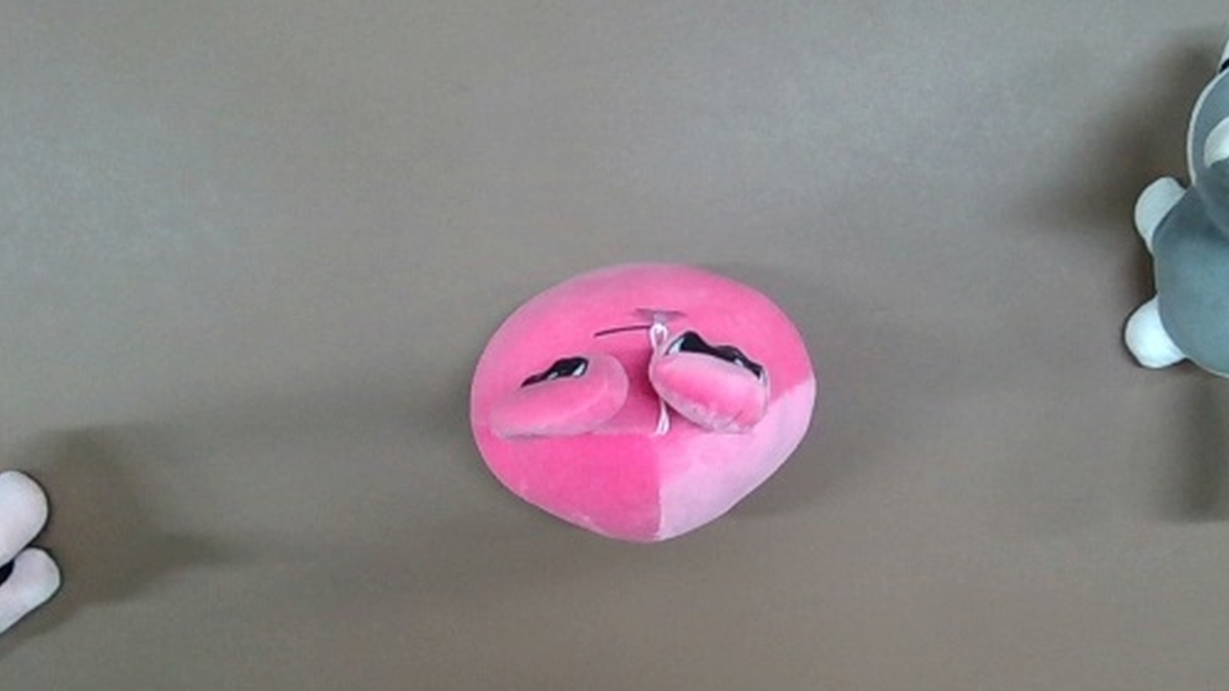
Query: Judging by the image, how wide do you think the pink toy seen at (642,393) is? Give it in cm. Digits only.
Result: 15.9
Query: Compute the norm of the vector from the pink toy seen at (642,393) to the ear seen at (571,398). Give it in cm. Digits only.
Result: 5.5
